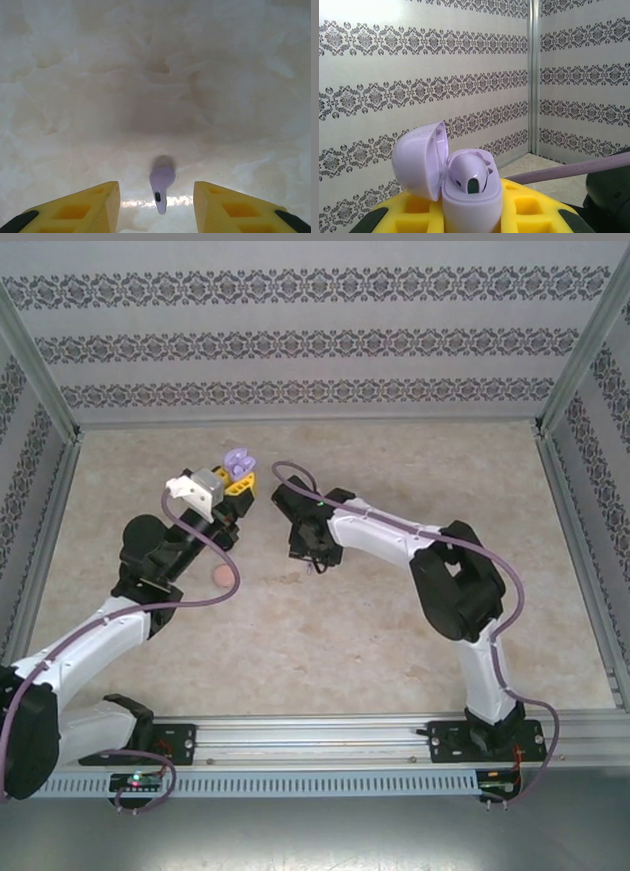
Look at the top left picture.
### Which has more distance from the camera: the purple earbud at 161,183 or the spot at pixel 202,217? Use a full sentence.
Comparing how far the spot at pixel 202,217 and the purple earbud at 161,183 are from the camera, the farther is the purple earbud at 161,183.

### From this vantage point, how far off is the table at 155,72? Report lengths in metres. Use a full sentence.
The table at 155,72 has a depth from the camera of 0.116 m.

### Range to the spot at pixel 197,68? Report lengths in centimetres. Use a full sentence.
Relative to the camera, the spot at pixel 197,68 sits at a depth of 11.2 cm.

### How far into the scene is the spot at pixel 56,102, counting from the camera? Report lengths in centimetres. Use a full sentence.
The spot at pixel 56,102 appears at a camera distance of 12.9 cm.

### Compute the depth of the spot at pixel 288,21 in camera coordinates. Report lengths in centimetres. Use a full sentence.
In this image, the depth of the spot at pixel 288,21 is roughly 10.2 cm.

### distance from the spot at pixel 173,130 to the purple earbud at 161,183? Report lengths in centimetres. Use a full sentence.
distance from the spot at pixel 173,130 to the purple earbud at 161,183 is roughly 3.3 cm

